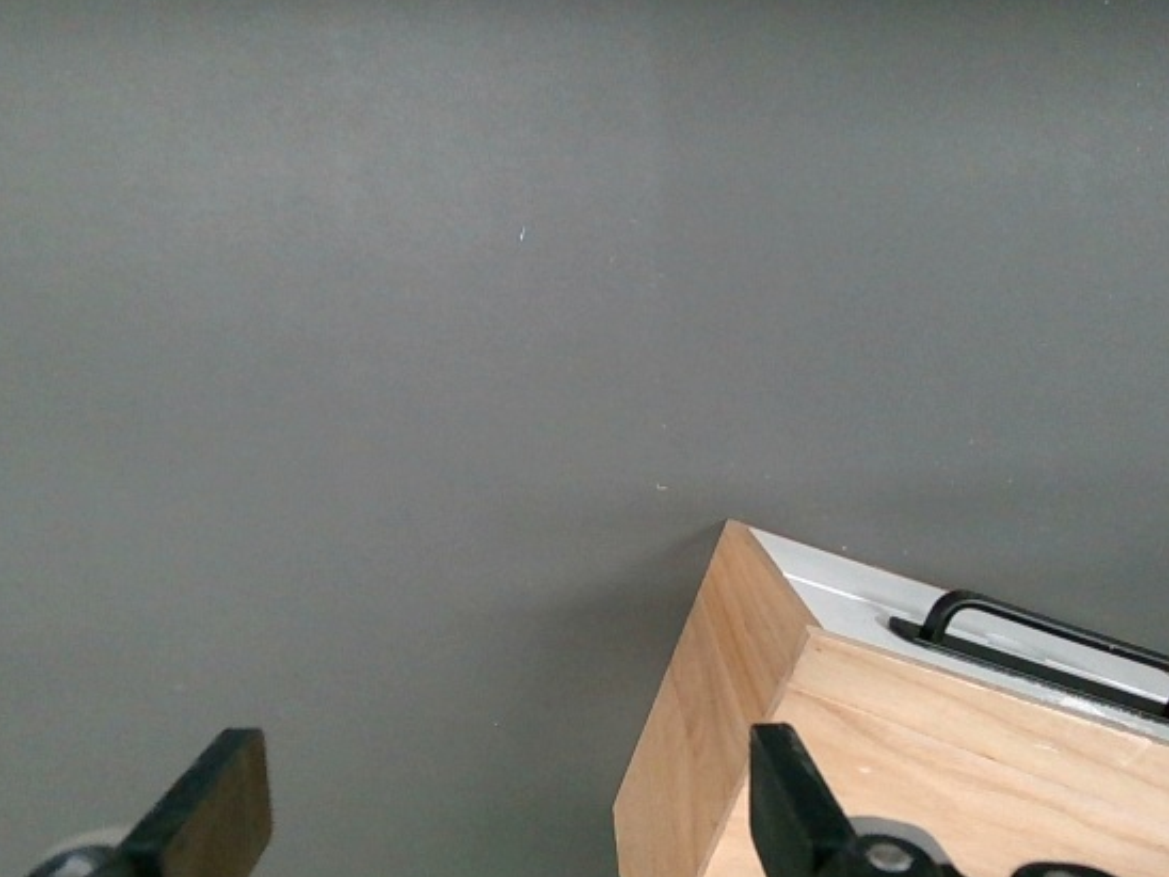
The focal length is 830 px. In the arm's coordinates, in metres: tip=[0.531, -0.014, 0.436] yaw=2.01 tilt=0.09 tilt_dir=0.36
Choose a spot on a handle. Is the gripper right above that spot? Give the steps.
Handle: at (929, 634)
Where the gripper would land: (554, 442)
Offset right in the picture ~ 0.211 m
Offset up in the picture ~ -0.086 m
Picture right, in the arm's axes = (cos(yaw), sin(yaw)) = (cos(2.01), sin(2.01)) = (-0.425, 0.905)
Picture up, in the arm's axes = (-sin(yaw), cos(yaw)) = (-0.905, -0.425)
Move = offset right * picture right + offset up * picture up = 0.211 * (-0.425, 0.905) + (-0.086) * (-0.905, -0.425) = (-0.012, 0.228) m
Target = tip + move = (0.531, -0.014) + (-0.012, 0.228) = (0.519, 0.214) m
Length of the move = sqrt((-0.012)**2 + 0.228**2) = 0.228 m
Lined up (within 0.02 m)? 0.228 >= 0.02, so no
